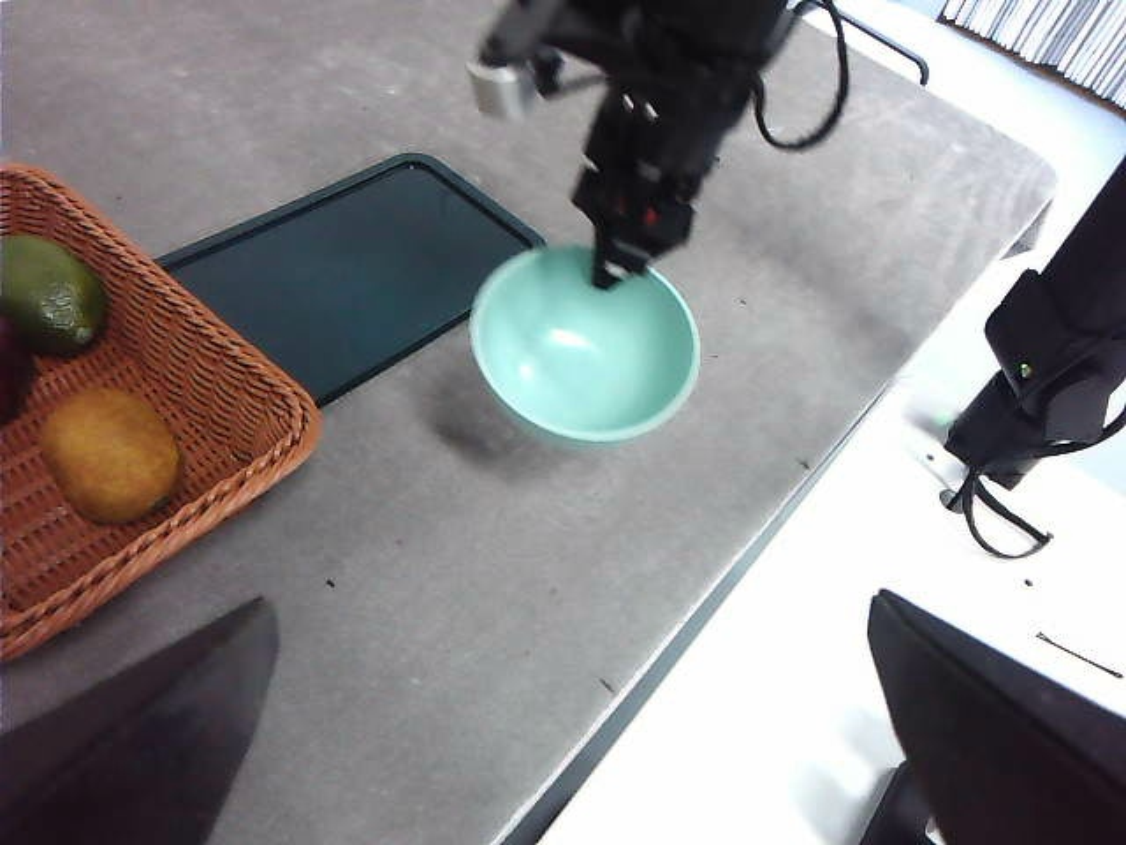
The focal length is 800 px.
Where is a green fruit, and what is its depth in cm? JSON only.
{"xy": [44, 291], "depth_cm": 43.9}
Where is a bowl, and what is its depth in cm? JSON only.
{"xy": [584, 344], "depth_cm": 50.0}
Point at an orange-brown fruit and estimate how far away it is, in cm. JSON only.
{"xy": [111, 451], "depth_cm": 39.4}
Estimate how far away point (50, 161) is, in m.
0.586
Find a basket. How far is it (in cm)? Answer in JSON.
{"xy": [231, 377], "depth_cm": 43.7}
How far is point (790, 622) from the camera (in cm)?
47.2
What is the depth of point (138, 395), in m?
0.468
